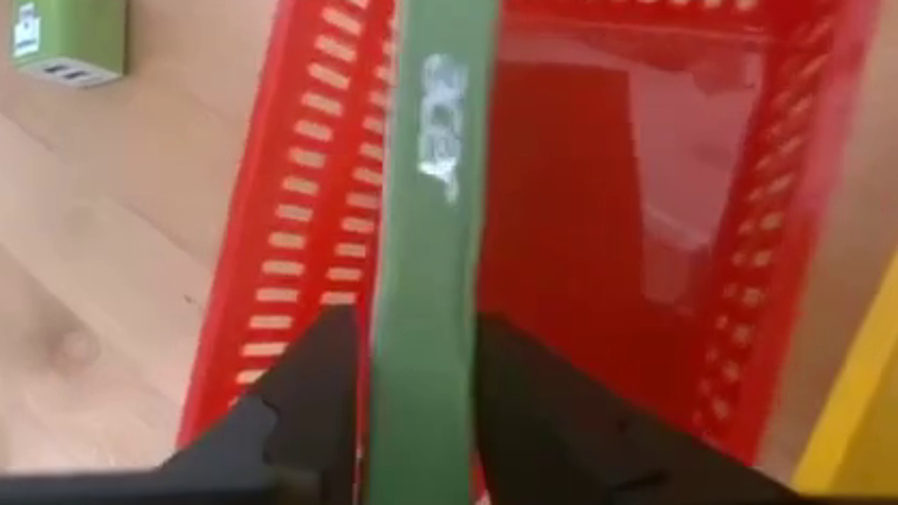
The TCP must translate sideways to align with the small green charger block located at (69, 18), by 11.2 cm to the left.
Along where the gripper points, the separation between its tips and the small green charger block located at (69, 18) is 15.7 cm.
Seen from the wrist camera, the small green charger block located at (69, 18) sits off the gripper axis vertically, at 4.1 cm up.
